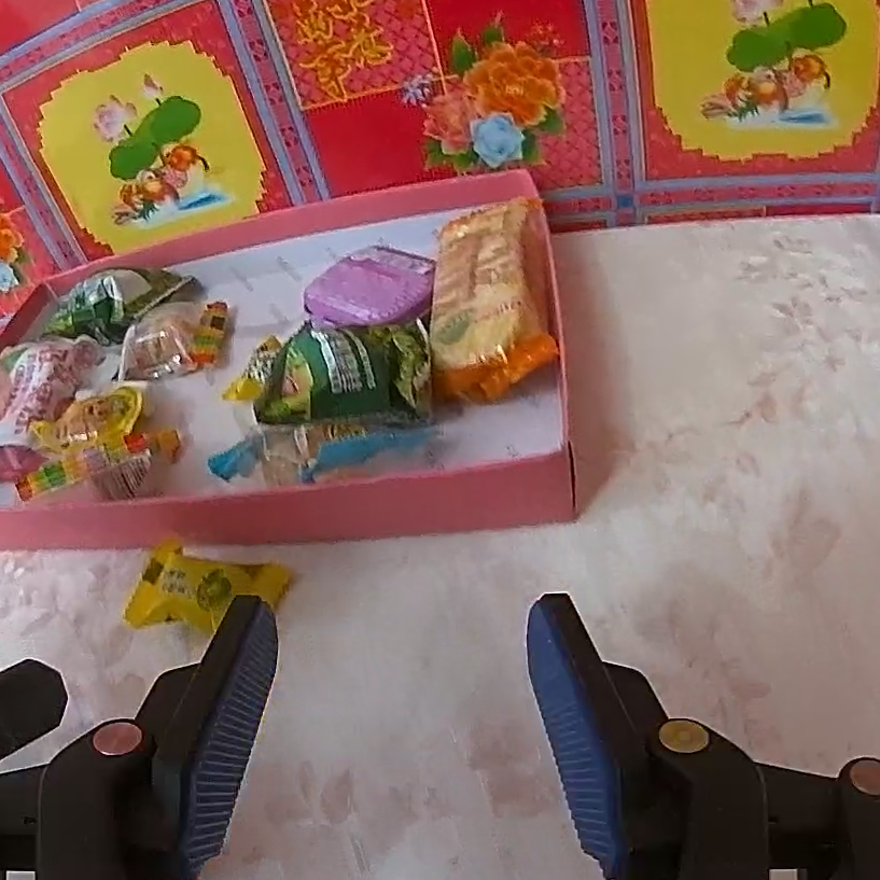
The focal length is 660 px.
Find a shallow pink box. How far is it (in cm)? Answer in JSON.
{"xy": [532, 487], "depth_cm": 17.6}
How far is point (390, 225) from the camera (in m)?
0.303
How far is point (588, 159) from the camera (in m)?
0.276
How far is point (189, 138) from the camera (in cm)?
28.0
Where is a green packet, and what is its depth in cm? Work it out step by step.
Pixel: (364, 371)
Endpoints: (270, 373), (430, 373)
Span in pixels = 430 − 270 = 160 px
True span ≈ 5.2 cm
Depth = focal length × true span ÷ span in pixels = 660 × 5.2 ÷ 160 = 21.4 cm
